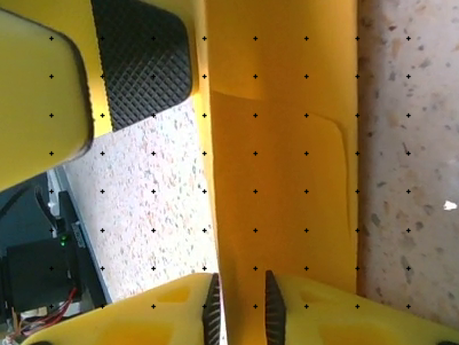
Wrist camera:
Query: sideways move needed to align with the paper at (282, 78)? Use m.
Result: 0.008 m to the right.
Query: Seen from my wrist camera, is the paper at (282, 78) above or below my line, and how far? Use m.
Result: 0.041 m up.
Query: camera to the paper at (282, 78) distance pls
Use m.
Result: 0.090 m.
